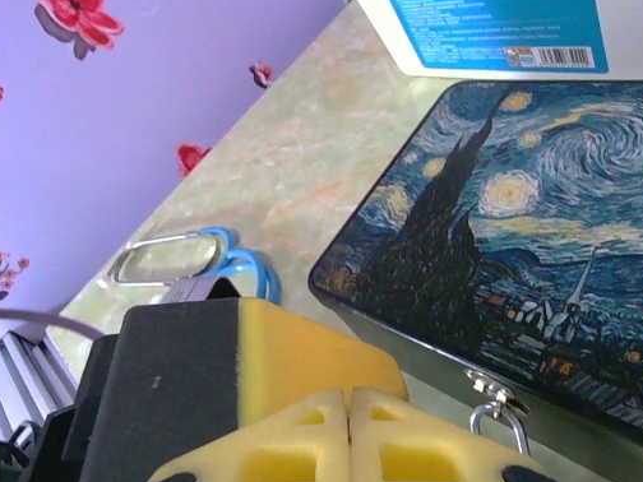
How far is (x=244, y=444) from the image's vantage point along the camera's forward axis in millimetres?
73

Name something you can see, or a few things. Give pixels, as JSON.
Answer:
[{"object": "shackle", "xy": [500, 427]}]

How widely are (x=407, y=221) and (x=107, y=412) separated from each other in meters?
0.20

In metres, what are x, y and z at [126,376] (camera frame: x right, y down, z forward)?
(-0.040, 0.028, 0.106)

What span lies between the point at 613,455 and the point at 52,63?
2.183 feet

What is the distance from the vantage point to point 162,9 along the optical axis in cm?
66.0

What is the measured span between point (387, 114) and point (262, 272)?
0.21m

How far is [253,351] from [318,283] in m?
0.18

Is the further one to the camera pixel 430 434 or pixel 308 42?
pixel 308 42

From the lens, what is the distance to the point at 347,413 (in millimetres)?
82

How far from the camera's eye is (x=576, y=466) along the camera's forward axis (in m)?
0.24

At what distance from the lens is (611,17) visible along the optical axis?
0.32 metres

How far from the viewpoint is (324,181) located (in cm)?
48.8

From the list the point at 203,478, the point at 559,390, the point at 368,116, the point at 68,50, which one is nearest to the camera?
the point at 203,478

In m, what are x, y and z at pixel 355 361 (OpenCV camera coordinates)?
(0.008, 0.026, 0.110)

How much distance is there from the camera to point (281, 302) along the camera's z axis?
1.356ft

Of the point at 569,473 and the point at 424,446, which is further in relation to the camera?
the point at 569,473

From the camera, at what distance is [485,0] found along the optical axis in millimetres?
371
